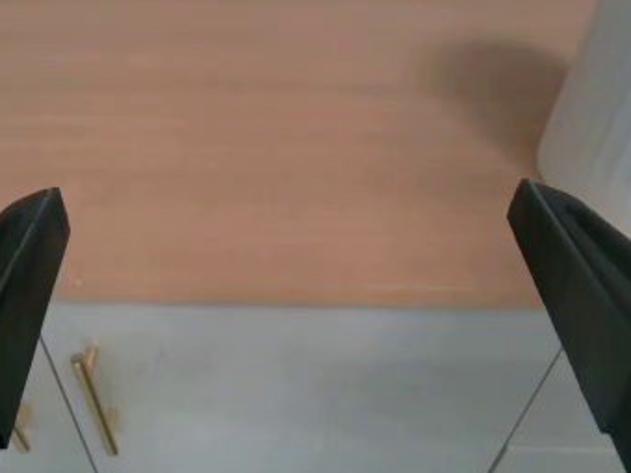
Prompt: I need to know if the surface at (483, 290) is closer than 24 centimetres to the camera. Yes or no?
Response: No.

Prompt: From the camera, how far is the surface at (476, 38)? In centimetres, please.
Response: Approximately 69.8 centimetres.

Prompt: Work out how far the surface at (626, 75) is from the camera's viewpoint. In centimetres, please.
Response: Approximately 40.8 centimetres.

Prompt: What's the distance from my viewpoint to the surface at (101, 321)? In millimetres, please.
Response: Approximately 414 millimetres.

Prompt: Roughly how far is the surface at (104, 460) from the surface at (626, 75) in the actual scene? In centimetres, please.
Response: Approximately 57.4 centimetres.

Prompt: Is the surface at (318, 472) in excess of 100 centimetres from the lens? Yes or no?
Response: No.

